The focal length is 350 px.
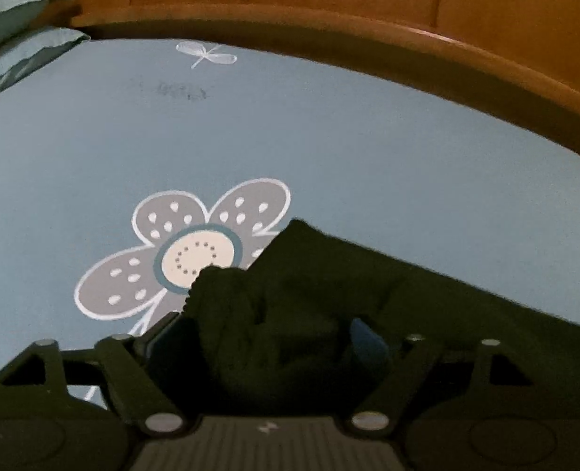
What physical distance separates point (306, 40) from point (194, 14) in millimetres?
185

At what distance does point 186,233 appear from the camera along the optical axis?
0.758 ft

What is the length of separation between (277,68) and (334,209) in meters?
0.245

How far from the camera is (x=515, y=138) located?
31.5 cm

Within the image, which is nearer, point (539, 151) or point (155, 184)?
point (155, 184)

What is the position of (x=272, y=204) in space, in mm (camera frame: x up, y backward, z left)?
(22, -249, 12)

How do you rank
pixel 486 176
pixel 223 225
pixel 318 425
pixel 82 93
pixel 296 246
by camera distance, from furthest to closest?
pixel 82 93 → pixel 486 176 → pixel 223 225 → pixel 296 246 → pixel 318 425

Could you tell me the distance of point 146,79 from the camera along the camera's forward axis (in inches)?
15.53

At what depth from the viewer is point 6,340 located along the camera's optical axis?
0.168 meters

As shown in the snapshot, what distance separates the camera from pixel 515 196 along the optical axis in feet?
0.842

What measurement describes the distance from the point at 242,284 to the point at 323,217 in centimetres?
8.5

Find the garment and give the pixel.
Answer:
[252, 315]

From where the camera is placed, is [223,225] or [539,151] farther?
[539,151]

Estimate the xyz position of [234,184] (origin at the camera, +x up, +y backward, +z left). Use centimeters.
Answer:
(3.9, -26.2, 4.1)

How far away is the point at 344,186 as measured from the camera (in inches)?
10.25

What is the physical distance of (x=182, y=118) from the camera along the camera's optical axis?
32.7cm

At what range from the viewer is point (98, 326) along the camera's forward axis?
0.600 ft

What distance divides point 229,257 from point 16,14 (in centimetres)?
70.6
